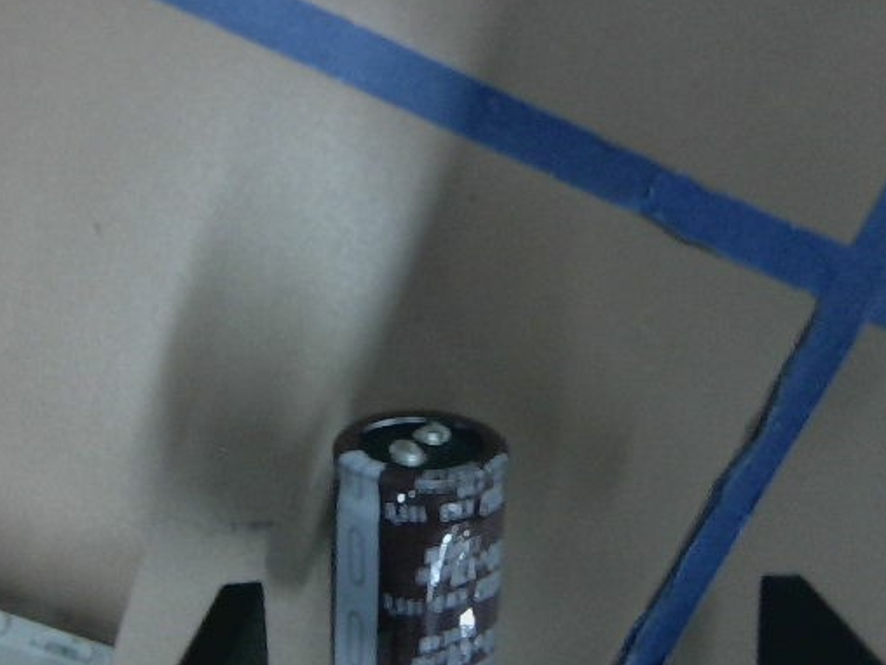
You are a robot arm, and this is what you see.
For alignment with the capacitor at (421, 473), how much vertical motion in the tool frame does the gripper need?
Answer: On the wrist cam picture, the capacitor at (421, 473) is away from where the fingers aim, vertically, by 0.034 m up.
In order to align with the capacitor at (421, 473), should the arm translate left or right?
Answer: The capacitor at (421, 473) is positioned to the gripper's left.
